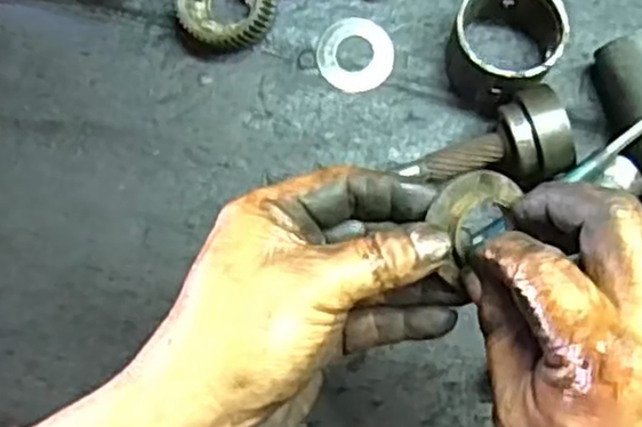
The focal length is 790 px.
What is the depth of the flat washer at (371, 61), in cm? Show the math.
Endpoints: (316, 55), (395, 55)
Physical size ≈ 5.4 cm
Size in the image = 395 - 316 = 79 px
Distance = focal length * physical size / size in the image = 790 * 5.4 / 79 = 54.0 cm
